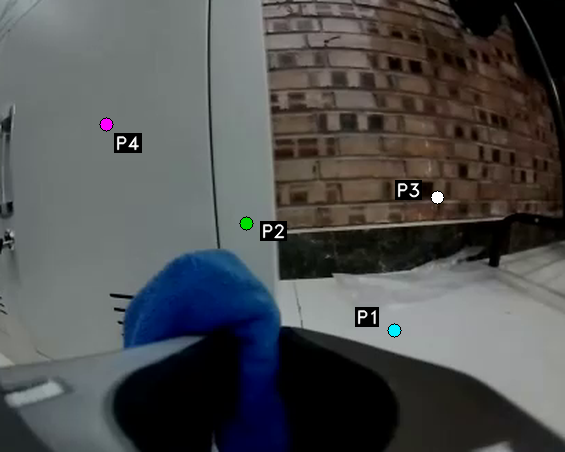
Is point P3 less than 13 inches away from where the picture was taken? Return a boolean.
False
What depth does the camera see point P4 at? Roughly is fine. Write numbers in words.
Four inches
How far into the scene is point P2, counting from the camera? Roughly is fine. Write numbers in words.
Four inches
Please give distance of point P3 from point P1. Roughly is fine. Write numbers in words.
Seventeen inches
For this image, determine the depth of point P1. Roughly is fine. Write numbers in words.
Thirteen inches
